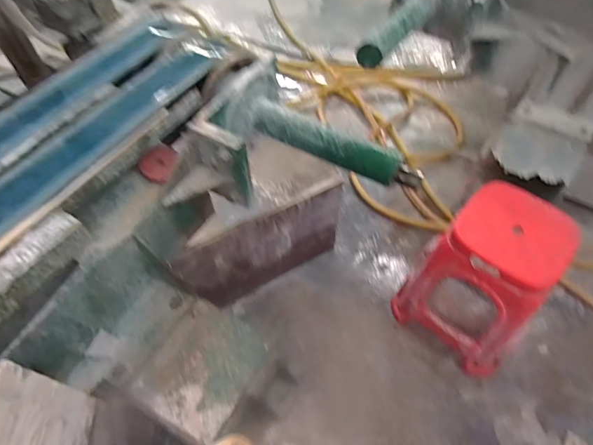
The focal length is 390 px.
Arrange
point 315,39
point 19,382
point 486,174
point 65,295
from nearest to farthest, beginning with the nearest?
point 19,382 < point 65,295 < point 486,174 < point 315,39

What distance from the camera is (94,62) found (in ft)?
3.220

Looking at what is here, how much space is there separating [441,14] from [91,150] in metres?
1.221

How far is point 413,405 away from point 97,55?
1310 millimetres

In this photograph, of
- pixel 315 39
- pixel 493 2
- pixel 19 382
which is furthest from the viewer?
pixel 315 39

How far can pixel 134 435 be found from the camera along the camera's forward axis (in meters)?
1.006

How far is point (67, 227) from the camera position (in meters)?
0.694

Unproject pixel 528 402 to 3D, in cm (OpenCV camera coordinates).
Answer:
(73.5, 56.9, 119.7)

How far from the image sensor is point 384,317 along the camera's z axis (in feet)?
4.499

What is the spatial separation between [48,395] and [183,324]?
309 mm

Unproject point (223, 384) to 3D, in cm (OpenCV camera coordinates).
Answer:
(-16.7, 37.5, 90.8)

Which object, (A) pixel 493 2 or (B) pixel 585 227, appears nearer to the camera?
(A) pixel 493 2

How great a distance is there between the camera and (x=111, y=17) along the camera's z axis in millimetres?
1084

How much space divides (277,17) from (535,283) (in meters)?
2.255

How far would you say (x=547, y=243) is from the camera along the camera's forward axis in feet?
3.109

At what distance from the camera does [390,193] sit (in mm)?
1648

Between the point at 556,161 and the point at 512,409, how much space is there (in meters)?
0.833

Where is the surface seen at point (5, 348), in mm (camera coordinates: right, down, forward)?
(-519, 226, 717)

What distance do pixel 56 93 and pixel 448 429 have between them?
1.381 meters

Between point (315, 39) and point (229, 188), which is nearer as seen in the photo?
point (229, 188)

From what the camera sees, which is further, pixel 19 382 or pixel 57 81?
pixel 57 81

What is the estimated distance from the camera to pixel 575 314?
4.478 ft

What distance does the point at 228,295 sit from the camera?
133.6 cm
